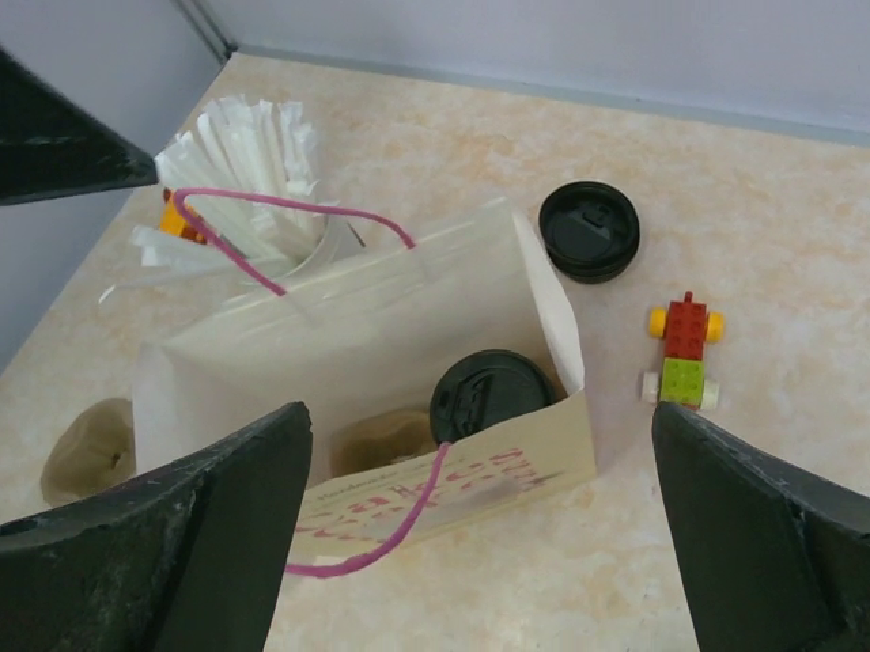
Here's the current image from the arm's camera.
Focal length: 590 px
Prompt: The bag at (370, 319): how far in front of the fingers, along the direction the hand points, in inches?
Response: about 6.2 in

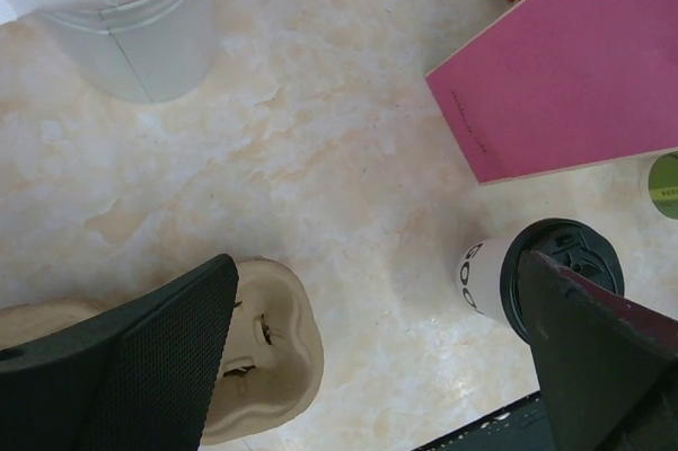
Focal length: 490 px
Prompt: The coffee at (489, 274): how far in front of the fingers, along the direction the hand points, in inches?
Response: about 4.0 in

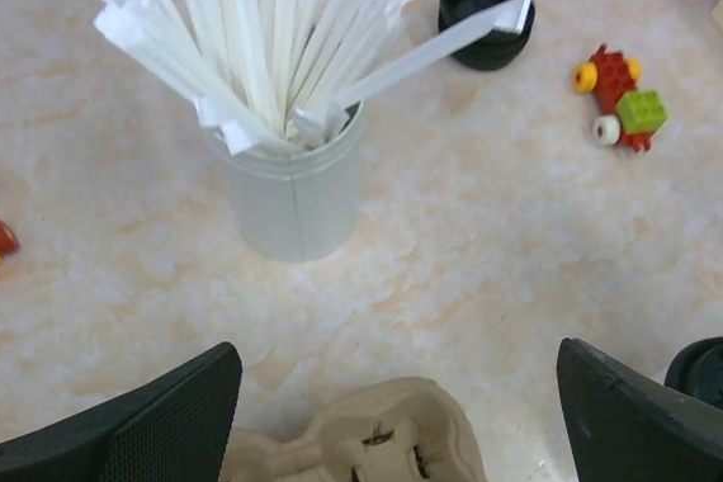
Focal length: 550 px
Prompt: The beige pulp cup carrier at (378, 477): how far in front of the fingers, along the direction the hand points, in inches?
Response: about 2.1 in

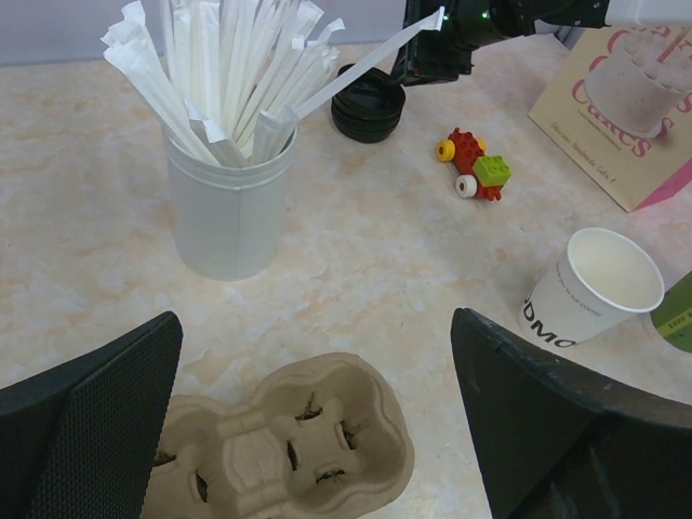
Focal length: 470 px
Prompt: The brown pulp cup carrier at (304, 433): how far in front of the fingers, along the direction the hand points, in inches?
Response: about 1.7 in

